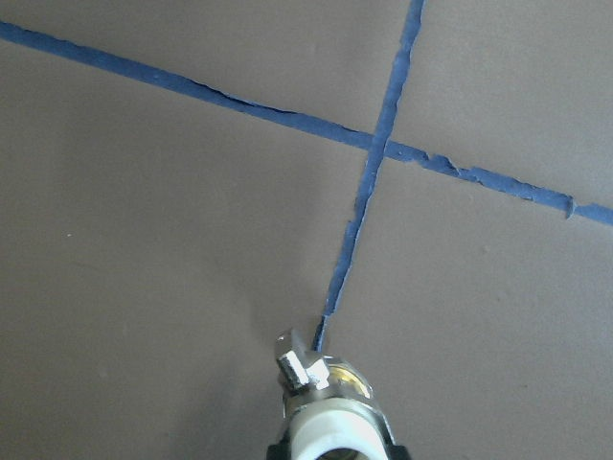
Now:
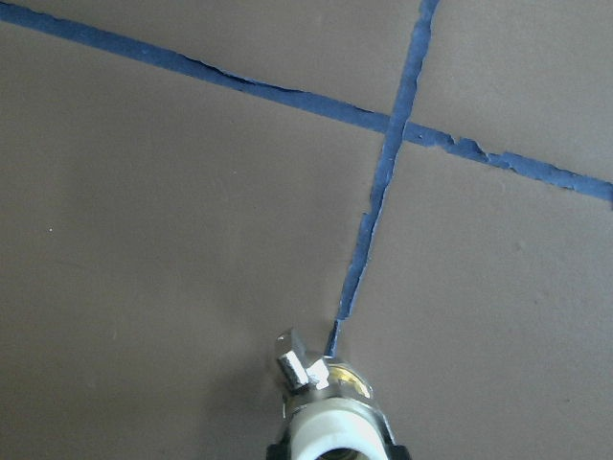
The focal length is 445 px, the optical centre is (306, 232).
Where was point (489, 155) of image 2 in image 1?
[460, 170]
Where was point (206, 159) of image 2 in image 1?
[209, 172]
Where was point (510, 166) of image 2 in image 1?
[477, 179]
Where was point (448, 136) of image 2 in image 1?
[424, 153]
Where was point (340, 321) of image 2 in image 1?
[326, 316]
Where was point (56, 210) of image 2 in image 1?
[74, 216]
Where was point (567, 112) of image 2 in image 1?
[528, 133]
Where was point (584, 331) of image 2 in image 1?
[541, 325]
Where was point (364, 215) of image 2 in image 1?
[349, 222]
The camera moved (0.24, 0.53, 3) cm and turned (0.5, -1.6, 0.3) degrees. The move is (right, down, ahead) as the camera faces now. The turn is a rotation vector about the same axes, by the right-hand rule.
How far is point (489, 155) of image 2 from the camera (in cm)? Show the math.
In image 1: (460, 170)
Lens distortion: small
With the camera's turn undone = (460, 170) rotated by (-0.5, 1.6, -0.3) degrees = (474, 173)
Disparity in y = 173 - 155 = 18 px
Pixels from centre = 173 - 232 = -59 px
Depth = (focal length · move down - pixels from centre · move ahead) / disparity = (445 · 0.53 - (-59) · 3) / 18 = (235.85 - (-177)) / 18 = 412.85 / 18 = 22.9 cm
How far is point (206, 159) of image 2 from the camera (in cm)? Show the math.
In image 1: (209, 172)
Lens distortion: small
With the camera's turn undone = (209, 172) rotated by (-0.5, 1.6, -0.3) degrees = (222, 177)
Disparity in y = 177 - 159 = 18 px
Pixels from centre = 177 - 232 = -55 px
Depth = (focal length · move down - pixels from centre · move ahead) / disparity = (445 · 0.53 - (-55) · 3) / 18 = (235.85 - (-165)) / 18 = 400.85 / 18 = 22.3 cm
